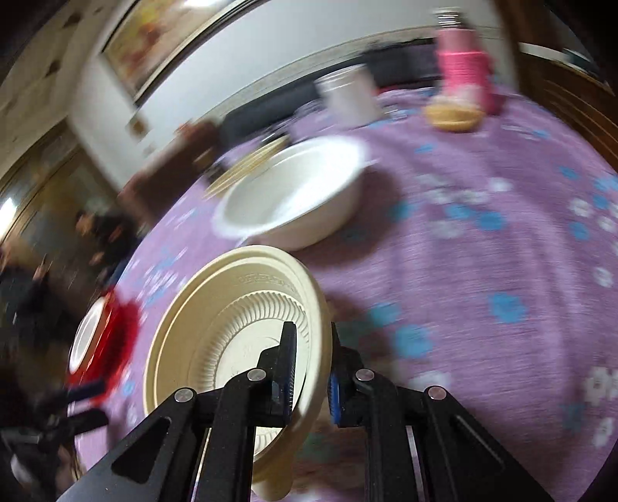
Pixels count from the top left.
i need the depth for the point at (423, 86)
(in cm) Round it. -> Roughly 86 centimeters.
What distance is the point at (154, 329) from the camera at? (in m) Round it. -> I'd say 0.25 meters.
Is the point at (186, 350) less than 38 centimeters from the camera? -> Yes
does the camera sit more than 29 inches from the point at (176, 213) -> No
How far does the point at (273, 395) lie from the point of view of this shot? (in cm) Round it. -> I'd say 7 centimeters.
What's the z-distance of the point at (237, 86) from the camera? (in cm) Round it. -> Estimated at 133 centimeters.
